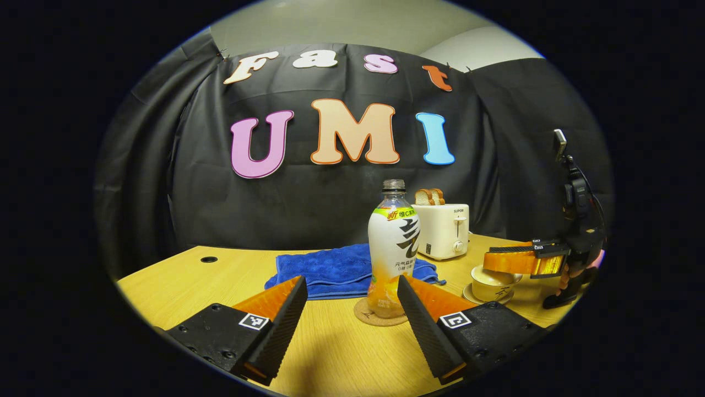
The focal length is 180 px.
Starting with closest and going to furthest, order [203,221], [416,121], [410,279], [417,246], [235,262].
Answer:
[410,279], [417,246], [235,262], [203,221], [416,121]

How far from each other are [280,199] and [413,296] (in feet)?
2.028

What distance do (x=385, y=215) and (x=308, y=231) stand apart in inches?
20.33

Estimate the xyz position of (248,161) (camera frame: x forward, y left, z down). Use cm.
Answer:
(59.3, 40.2, -18.2)

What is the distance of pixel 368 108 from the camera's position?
689 millimetres

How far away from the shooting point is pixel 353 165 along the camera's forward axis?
2.202 feet

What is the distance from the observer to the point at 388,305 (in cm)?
19.2

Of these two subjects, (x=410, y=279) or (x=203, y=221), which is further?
(x=203, y=221)

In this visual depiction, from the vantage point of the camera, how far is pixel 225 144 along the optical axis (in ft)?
1.849

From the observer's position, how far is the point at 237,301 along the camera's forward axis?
0.220m

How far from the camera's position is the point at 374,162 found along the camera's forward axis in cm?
68.7

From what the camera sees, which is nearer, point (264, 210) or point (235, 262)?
point (235, 262)

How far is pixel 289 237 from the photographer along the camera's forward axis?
2.095 feet

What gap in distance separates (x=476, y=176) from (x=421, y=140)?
0.424 meters

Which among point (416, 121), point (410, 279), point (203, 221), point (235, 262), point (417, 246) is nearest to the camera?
point (410, 279)

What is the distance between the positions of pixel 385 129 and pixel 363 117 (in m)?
0.113

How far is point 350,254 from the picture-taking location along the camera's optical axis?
1.266 ft

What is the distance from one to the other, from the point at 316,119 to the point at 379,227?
63.4 cm

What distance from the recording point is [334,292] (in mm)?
273

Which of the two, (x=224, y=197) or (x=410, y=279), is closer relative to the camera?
(x=410, y=279)

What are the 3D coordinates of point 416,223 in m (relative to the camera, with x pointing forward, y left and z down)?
(0.189, -0.074, 0.027)

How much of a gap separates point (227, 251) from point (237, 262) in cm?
12.6

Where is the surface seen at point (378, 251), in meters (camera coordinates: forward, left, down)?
(0.193, -0.031, 0.064)
